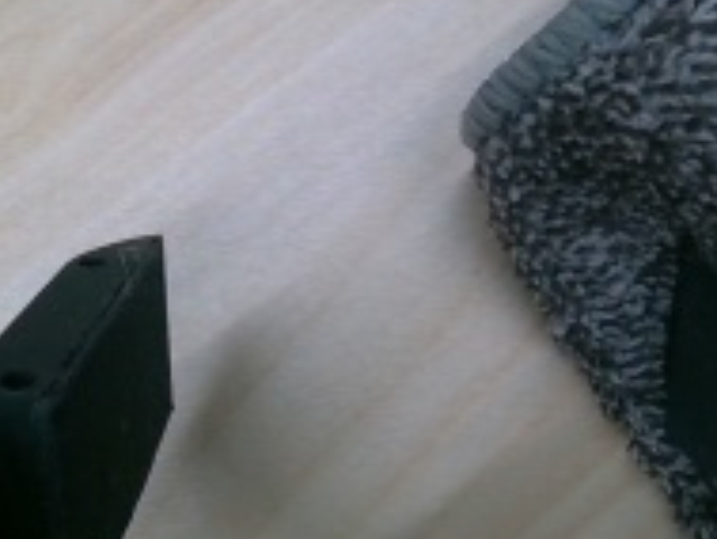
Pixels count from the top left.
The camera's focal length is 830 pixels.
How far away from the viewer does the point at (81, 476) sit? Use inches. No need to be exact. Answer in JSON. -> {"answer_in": 3}
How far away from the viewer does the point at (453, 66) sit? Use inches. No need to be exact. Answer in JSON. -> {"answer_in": 5}
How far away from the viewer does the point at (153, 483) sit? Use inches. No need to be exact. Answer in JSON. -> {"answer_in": 4}
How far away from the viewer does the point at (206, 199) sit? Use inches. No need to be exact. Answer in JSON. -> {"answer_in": 5}
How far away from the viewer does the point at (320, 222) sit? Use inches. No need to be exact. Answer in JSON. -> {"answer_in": 5}
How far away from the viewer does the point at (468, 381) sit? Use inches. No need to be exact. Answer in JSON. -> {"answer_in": 4}
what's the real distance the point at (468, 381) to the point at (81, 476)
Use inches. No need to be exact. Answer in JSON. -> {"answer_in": 2}
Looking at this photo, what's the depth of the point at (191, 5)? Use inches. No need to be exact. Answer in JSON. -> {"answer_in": 5}
